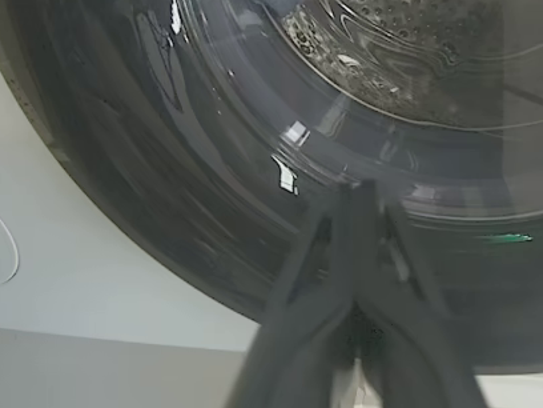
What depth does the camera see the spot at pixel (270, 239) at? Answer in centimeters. roughly 38.5 cm
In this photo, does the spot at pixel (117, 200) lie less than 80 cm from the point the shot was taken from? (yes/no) yes
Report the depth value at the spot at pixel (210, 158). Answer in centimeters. roughly 37.2 cm
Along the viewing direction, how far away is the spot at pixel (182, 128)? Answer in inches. roughly 14.3 in
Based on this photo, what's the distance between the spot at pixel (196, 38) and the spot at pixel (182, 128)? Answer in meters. roughly 0.050 m
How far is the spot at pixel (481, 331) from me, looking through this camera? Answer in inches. roughly 14.6 in
